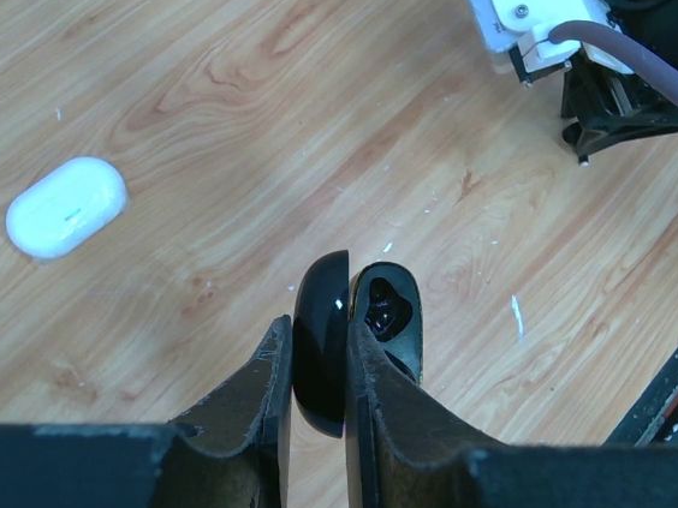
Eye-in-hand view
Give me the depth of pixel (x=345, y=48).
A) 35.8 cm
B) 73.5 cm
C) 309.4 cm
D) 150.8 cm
A) 35.8 cm

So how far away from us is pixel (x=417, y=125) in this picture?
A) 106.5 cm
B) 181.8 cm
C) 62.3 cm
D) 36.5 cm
D) 36.5 cm

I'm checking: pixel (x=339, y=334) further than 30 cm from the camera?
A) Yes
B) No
B) No

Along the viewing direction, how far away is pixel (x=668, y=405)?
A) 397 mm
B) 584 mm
A) 397 mm

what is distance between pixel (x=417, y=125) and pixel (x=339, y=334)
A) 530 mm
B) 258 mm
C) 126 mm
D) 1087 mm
B) 258 mm

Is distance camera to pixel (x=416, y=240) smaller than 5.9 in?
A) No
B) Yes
A) No

